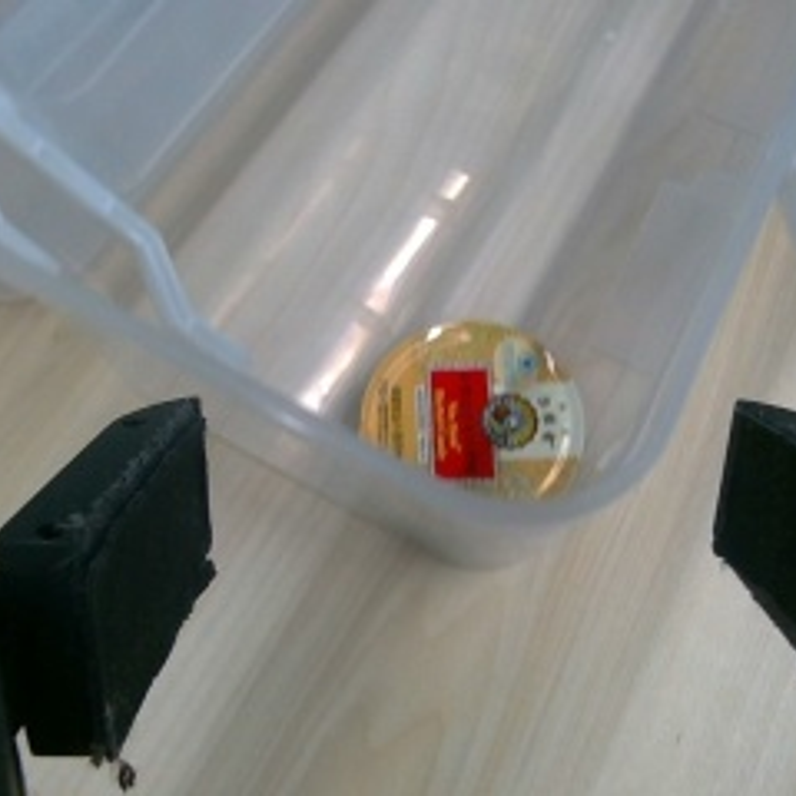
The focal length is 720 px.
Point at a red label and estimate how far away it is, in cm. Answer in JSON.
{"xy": [479, 406], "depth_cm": 22.7}
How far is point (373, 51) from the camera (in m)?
0.32
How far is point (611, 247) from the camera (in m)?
0.28
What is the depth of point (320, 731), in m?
0.22
